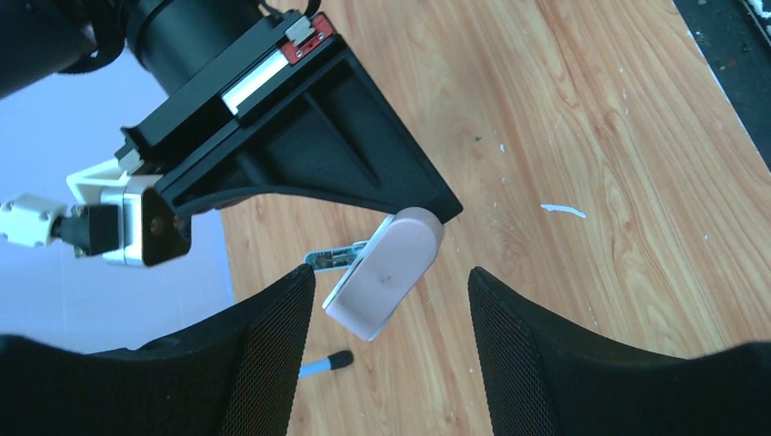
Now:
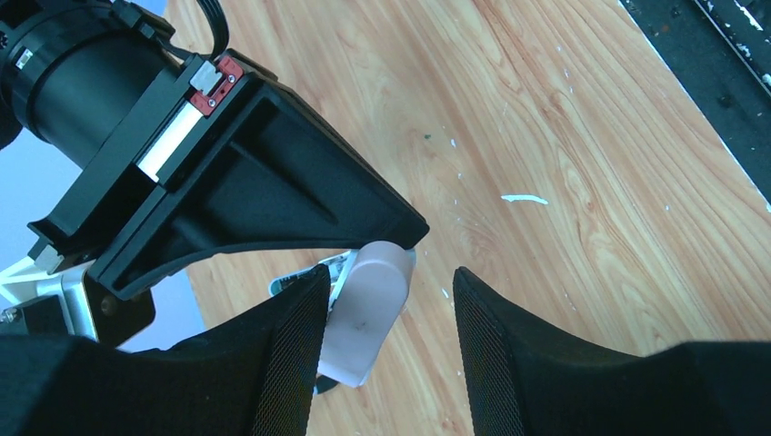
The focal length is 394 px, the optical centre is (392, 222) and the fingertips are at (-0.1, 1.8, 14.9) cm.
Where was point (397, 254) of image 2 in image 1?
[432, 220]
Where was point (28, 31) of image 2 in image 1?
out of view
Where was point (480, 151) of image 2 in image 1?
[527, 158]
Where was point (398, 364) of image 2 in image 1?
[413, 353]
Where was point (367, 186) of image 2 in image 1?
[414, 158]
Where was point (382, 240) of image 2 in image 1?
[419, 207]
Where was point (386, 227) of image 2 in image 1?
[425, 199]
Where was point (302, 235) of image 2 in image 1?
[347, 192]
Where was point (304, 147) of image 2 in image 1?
[366, 112]
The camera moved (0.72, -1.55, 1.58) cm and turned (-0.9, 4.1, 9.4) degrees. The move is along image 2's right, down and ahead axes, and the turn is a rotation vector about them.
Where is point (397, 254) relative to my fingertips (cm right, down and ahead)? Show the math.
In image 1: (432, 220)
Lens distortion: small
With the camera's turn undone = (432, 220) rotated by (0.9, -4.1, -9.4) degrees = (402, 210)
Parallax in y = 210 − 254 = -44 px
Pixels from centre = 210 − 222 = -12 px
Depth = (focal length × move down − pixels from centre × move ahead) / parallax = (394 × (-1.55) − (-12) × 1.58) / (-44) = (-610.7 − (-18.96)) / (-44) = -591.74 / (-44) = 13.4 cm
Right of the camera = (x − centre x) × depth / focal length = (397 − 392) × 13.4 / 394 = 0.2 cm
Down from the camera = (y − centre y) × depth / focal length = (254 − 222) × 13.4 / 394 = 1.1 cm
Offset = (right, down, depth) − fingertips = (0.2, 1.1, 13.4) − (-0.1, 1.8, 14.9) = (0.3, -0.7, -1.5) cm
Would the fingertips close on that exact spot? maybe
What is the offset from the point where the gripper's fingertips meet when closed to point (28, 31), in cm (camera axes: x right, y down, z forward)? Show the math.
In image 1: out of view, so can't triangulate
Depth by eye ≈ 13.0 cm
Right of the camera = (x − centre x) × depth / focal length = (28 − 392) × 13.0 / 394 = -12.0 cm
Down from the camera = (y − centre y) × depth / focal length = (31 − 222) × 13.0 / 394 = -6.3 cm
Offset = (right, down, depth) − fingertips = (-12.0, -6.3, 13.0) − (-0.1, 1.8, 14.9) = (-11.9, -8.1, -1.9) cm
Would the fingertips close on that exact spot? no
